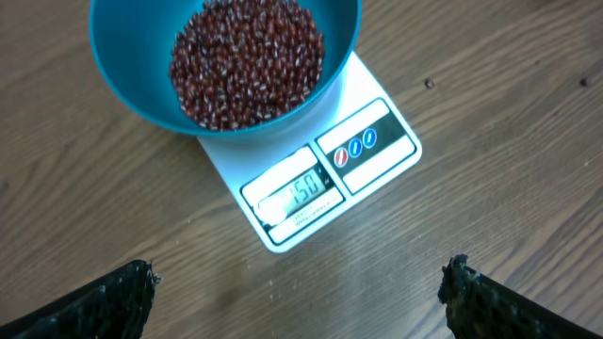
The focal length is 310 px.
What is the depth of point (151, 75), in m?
0.222
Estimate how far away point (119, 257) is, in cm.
26.0
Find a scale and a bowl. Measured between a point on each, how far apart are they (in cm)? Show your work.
Scale: at (298, 174), depth ≈ 24.8 cm
Bowl: at (135, 24), depth ≈ 21.4 cm
Difference across the image ≈ 15.6 cm
Depth difference = 24.8 - 21.4 = 3.4 cm
Distance = sqrt(difference across the image^2 + depth difference^2) = sqrt(15.6^2 + 3.4^2) = 16.0 cm
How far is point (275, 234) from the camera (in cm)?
24.3
